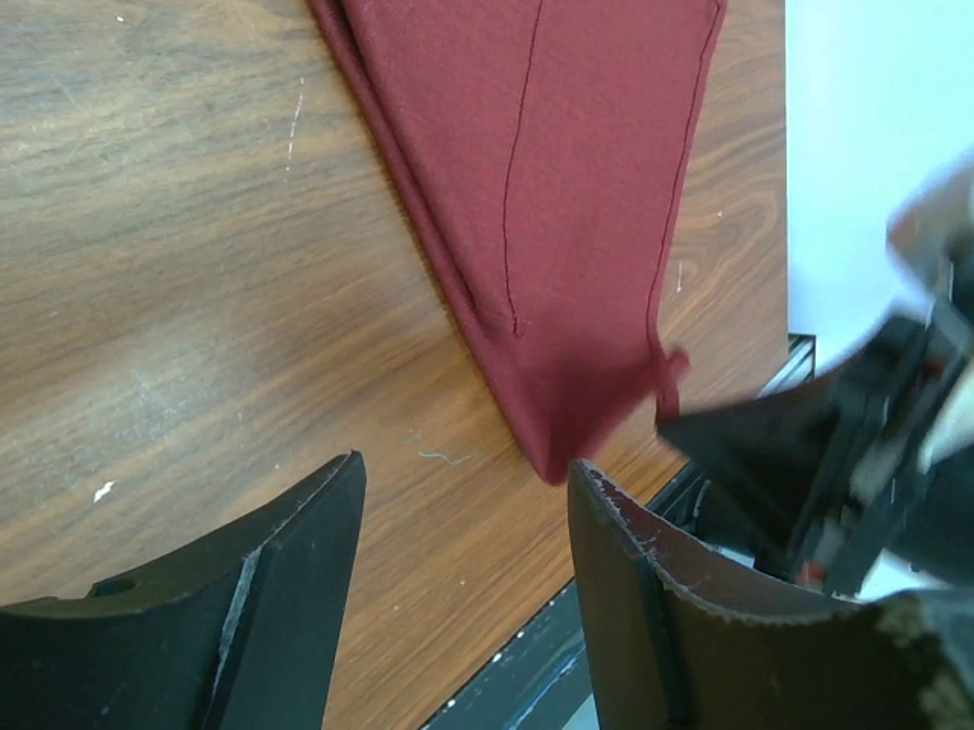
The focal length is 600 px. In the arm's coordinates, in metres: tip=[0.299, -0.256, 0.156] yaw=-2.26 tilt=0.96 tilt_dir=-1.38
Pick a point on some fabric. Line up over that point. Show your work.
Fabric: pixel (533, 122)
Spot straight below the gripper: (246, 386)
Gap right in the picture ~ 0.171 m
Gap up in the picture ~ 0.136 m
Picture right, in the arm's axes = (cos(yaw), sin(yaw)) = (cos(-2.26), sin(-2.26)) = (-0.636, -0.772)
Picture up, in the arm's axes = (-sin(yaw), cos(yaw)) = (0.772, -0.636)
Move = gap right * picture right + gap up * picture up = 0.171 * (-0.636, -0.772) + 0.136 * (0.772, -0.636) = (-0.004, -0.219) m
Goal = tip + move = (0.299, -0.256) + (-0.004, -0.219) = (0.295, -0.475) m
Distance to move = sqrt((-0.004)**2 + (-0.219)**2) = 0.219 m
Already lined up (within 0.02 m)? 0.219 >= 0.02, so no
